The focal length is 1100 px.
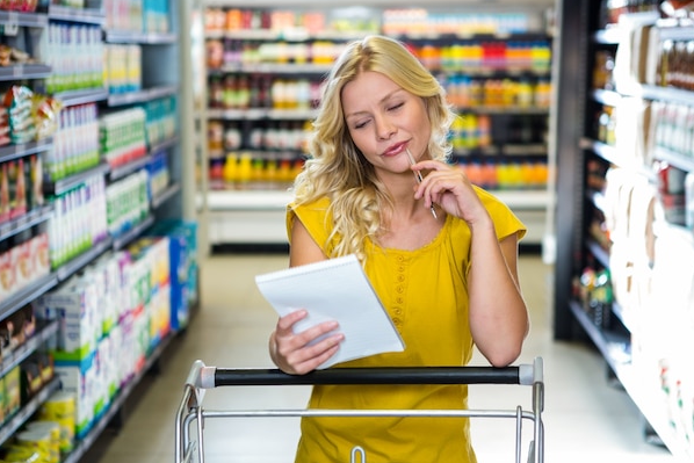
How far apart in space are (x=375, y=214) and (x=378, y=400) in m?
0.38

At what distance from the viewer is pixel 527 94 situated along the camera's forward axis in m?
9.50

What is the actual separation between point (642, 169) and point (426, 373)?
9.97 feet

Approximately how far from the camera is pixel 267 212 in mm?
9360

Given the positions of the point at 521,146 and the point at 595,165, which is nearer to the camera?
the point at 595,165

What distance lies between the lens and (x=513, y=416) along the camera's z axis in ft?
6.35

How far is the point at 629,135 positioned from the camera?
200 inches

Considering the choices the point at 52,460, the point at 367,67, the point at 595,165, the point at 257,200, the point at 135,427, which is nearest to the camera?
the point at 367,67

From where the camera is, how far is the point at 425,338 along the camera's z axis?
225cm

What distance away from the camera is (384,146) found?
7.10 feet

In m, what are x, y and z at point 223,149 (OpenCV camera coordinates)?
(-1.11, -0.74, 9.90)

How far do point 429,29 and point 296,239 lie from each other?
24.6ft

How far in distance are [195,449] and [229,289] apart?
19.8 ft

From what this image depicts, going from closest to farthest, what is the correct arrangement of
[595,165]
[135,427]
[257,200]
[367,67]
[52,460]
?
[367,67]
[52,460]
[135,427]
[595,165]
[257,200]

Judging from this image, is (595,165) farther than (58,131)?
Yes

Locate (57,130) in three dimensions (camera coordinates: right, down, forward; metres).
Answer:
(-1.12, -0.39, 4.26)

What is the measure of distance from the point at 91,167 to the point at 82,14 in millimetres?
669

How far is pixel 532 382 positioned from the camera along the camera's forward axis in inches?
80.1

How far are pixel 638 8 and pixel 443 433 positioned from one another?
141 inches

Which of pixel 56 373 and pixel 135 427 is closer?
pixel 56 373

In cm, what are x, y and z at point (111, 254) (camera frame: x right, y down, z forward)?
(-111, 11, 518)

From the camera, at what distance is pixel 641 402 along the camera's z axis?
4547 millimetres

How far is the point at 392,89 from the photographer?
7.08 ft
